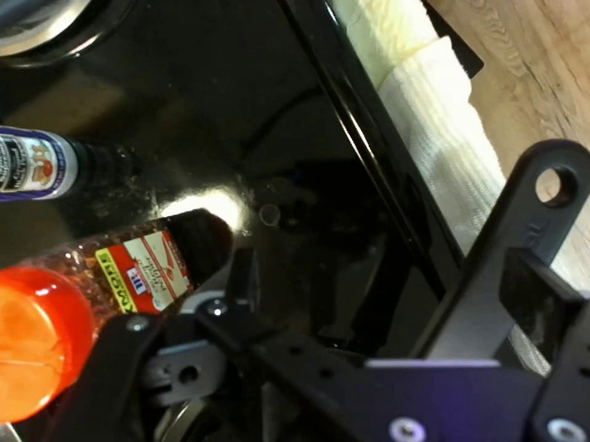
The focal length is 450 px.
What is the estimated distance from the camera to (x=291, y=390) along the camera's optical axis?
83mm

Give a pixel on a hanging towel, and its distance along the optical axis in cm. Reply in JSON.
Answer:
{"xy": [443, 123], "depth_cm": 35.2}

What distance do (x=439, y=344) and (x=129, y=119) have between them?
0.240 meters

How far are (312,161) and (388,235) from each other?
0.071 meters

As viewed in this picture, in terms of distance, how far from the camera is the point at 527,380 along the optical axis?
0.305 ft

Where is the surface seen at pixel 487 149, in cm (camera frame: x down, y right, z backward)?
(-5.6, 15.0, -35.1)

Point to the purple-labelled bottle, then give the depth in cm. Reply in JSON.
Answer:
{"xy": [13, 163], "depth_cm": 24.5}

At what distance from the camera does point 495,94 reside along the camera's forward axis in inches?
46.63

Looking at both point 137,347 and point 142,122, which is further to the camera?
point 142,122

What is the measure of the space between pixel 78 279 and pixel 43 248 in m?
0.160

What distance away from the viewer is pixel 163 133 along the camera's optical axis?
1.003 ft

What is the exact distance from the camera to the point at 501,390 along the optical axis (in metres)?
0.090

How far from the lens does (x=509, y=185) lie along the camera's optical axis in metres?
0.193

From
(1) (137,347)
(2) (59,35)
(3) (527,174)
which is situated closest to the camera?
(1) (137,347)

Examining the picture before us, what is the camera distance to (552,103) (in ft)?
3.849

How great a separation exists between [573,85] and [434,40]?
3.434 feet

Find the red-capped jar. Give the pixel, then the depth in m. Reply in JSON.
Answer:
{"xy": [56, 312], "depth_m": 0.167}

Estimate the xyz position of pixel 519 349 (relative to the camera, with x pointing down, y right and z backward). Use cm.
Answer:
(8.7, 15.2, -30.4)

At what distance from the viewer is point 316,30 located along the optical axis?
0.936 ft

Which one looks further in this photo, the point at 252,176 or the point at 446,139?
the point at 446,139
